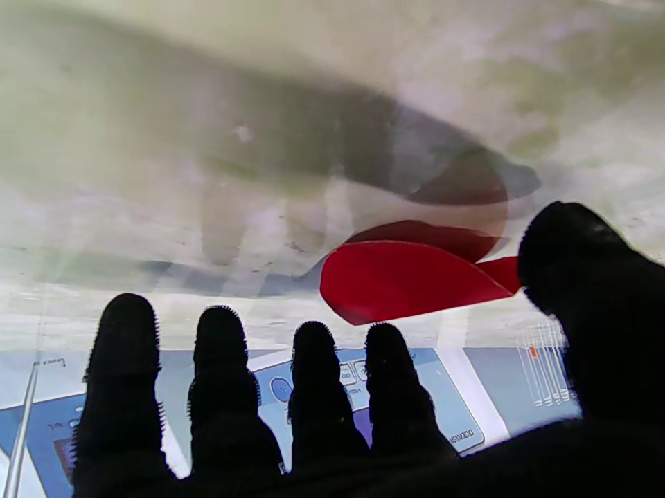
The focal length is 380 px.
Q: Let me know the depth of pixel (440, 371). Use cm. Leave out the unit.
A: 59.4
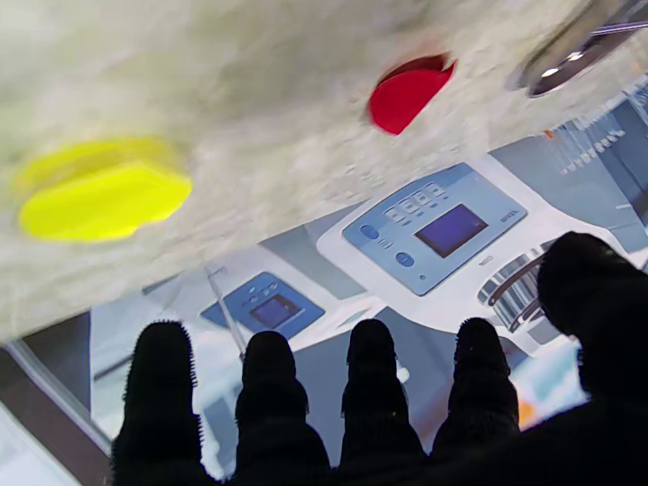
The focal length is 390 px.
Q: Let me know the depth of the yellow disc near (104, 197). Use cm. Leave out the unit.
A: 21.8
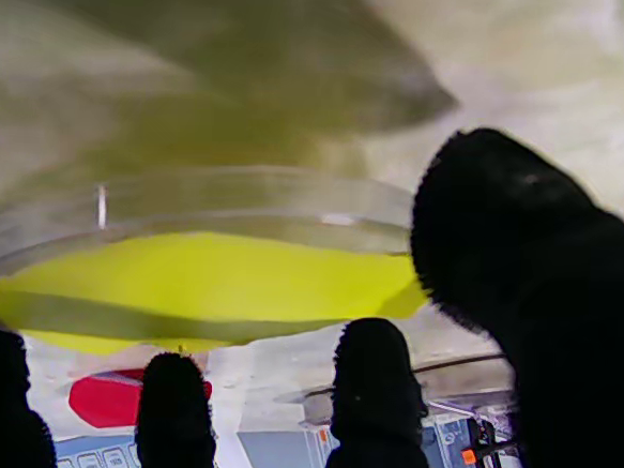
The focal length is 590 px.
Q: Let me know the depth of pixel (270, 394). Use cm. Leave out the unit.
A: 41.1
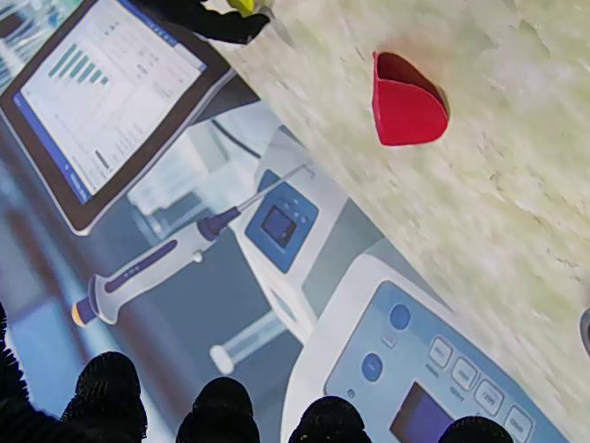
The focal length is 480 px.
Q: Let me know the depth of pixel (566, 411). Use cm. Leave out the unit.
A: 50.1
